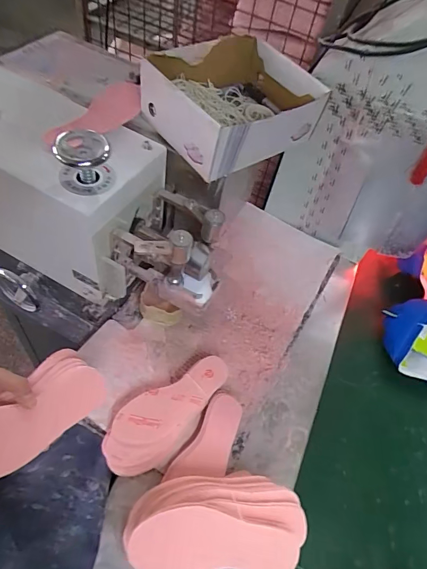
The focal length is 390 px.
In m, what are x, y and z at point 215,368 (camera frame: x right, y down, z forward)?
(0.004, 0.134, 0.623)

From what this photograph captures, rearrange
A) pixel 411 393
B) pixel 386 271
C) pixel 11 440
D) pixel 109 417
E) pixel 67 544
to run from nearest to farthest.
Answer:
pixel 11 440 < pixel 67 544 < pixel 109 417 < pixel 411 393 < pixel 386 271

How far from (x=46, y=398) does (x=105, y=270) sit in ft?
0.610

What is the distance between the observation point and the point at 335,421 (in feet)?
2.202

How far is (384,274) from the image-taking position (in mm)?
903

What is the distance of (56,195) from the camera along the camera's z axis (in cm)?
46.1

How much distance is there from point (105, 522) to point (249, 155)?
546mm

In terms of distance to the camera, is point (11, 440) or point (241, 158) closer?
point (11, 440)

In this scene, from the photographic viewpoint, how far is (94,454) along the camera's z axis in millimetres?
589

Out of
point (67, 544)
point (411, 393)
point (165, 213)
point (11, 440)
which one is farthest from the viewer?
point (411, 393)

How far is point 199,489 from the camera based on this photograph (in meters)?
0.479

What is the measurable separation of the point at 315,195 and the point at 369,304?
27.4 centimetres

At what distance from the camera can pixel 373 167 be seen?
69.9cm

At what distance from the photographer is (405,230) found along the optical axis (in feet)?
2.509

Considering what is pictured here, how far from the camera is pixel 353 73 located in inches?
23.72

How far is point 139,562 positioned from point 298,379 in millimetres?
377

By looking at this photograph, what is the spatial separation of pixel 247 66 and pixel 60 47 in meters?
0.330

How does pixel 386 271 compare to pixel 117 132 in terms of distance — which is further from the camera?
pixel 386 271

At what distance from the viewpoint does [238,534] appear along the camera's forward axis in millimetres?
436

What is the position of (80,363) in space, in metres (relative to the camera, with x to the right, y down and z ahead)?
(-0.173, 0.103, 0.505)

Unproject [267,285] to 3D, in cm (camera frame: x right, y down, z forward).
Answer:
(10.9, 0.3, 77.4)

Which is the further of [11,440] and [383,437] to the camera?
[383,437]

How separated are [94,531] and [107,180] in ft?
1.473
